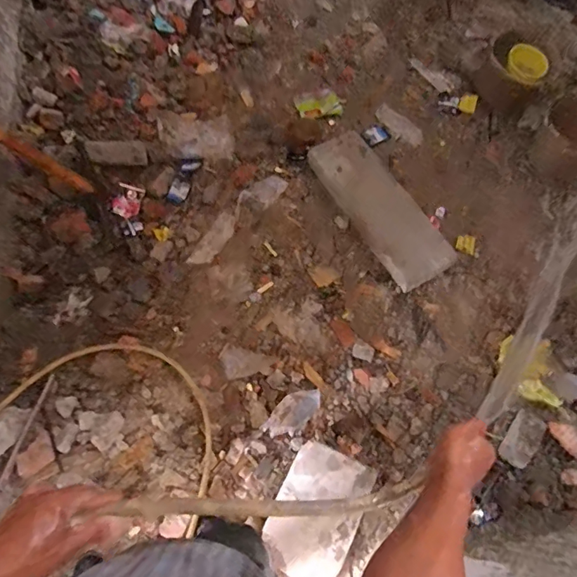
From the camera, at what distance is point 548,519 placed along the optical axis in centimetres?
119.6

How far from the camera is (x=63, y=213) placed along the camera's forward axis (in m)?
1.553

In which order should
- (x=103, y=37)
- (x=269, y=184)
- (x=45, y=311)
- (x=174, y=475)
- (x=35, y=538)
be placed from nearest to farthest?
(x=35, y=538), (x=174, y=475), (x=45, y=311), (x=269, y=184), (x=103, y=37)

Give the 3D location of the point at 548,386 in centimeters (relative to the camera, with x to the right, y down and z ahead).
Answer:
(77.3, 29.2, 138.1)

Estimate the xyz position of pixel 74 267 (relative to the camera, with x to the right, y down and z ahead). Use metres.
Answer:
(-0.699, -0.069, 1.516)

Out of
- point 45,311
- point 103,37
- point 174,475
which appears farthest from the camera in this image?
point 103,37

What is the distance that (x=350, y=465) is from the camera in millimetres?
1169

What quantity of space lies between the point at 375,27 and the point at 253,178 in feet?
3.098

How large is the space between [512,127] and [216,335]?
4.374ft

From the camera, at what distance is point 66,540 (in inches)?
16.85

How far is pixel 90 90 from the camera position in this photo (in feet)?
5.734

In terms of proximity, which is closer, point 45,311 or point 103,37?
point 45,311

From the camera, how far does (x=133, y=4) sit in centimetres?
201.3

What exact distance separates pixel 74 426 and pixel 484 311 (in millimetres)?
1262

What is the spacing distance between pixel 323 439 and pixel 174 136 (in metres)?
1.195

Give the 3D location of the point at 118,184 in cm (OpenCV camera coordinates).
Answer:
(-59.0, -35.9, 160.7)

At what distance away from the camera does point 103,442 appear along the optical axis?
1.277m

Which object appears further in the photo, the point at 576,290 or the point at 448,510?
the point at 576,290

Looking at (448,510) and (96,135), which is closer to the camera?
(448,510)

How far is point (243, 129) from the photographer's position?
1.736m

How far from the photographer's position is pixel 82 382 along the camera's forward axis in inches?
52.50

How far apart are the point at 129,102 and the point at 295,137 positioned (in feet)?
2.116

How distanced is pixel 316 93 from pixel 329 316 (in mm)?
951
